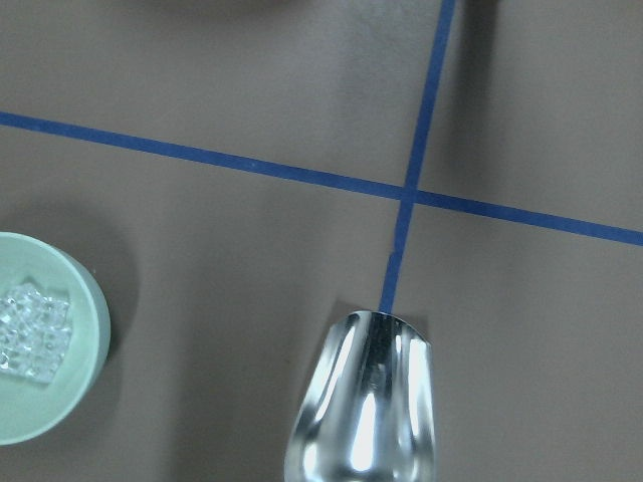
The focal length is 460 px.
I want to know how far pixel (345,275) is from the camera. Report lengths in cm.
34.3 centimeters
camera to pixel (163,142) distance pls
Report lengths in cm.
35.2 centimeters
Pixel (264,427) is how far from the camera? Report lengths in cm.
34.1 centimeters
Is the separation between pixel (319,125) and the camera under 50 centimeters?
Yep
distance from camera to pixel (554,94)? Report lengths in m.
0.342 meters
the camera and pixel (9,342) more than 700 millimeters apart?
Nope
